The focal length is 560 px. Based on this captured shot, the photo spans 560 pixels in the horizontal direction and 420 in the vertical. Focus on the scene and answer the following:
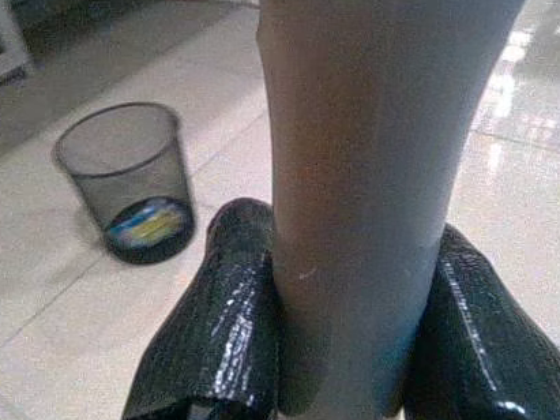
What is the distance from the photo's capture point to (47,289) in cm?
104.9

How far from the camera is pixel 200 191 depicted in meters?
1.215

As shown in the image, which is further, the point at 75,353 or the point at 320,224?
the point at 75,353

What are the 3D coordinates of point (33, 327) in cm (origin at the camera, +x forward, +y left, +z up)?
(98.8, 42.9, -20.5)

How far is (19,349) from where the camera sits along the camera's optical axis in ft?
3.142

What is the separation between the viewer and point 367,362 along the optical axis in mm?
71

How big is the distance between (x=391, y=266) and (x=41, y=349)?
1008mm

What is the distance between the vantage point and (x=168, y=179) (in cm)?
98.9

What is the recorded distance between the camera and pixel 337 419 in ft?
0.262

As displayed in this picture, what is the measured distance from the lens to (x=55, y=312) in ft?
3.297

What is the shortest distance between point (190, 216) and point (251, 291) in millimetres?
1030

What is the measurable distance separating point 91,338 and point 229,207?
3.090ft

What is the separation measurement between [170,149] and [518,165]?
0.725m

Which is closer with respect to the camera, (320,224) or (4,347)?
(320,224)

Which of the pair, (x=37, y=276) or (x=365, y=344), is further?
(x=37, y=276)

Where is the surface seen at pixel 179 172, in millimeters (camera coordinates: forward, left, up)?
(1005, 180, 67)

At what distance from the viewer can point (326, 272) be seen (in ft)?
0.206
